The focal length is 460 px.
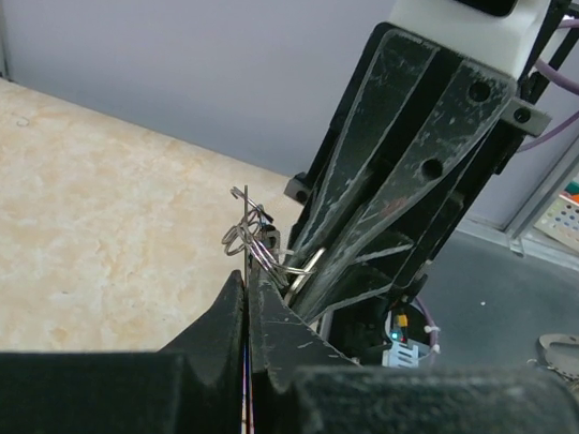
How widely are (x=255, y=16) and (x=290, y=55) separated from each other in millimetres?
80

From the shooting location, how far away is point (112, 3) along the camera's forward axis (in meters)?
0.760

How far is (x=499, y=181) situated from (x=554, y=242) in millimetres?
173

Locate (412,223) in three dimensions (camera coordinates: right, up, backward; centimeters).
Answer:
(5.2, -0.3, -20.5)

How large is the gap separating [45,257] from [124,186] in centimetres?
17.5

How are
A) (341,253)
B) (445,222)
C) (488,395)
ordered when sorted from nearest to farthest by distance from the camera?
(488,395), (341,253), (445,222)

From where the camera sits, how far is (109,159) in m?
0.732

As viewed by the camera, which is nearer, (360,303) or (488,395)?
(488,395)

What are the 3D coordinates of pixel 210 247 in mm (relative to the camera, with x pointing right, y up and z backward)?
(-113, -43, -650)

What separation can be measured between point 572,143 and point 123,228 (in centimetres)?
68.0

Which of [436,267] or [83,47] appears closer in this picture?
[436,267]

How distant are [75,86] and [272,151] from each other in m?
0.409

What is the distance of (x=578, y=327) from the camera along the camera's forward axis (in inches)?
28.37

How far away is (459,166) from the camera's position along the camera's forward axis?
0.191 meters

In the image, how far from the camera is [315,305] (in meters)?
0.166

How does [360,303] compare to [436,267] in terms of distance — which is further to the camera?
[436,267]

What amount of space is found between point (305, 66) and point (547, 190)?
43.9cm

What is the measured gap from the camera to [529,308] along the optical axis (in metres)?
0.722

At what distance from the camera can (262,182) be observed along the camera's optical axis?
0.790 metres

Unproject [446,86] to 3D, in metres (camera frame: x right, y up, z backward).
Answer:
(0.059, 0.049, -0.180)

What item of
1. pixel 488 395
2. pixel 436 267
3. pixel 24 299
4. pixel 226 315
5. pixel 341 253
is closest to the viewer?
pixel 488 395

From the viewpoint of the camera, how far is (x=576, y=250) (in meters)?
0.861

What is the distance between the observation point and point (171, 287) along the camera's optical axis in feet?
1.900
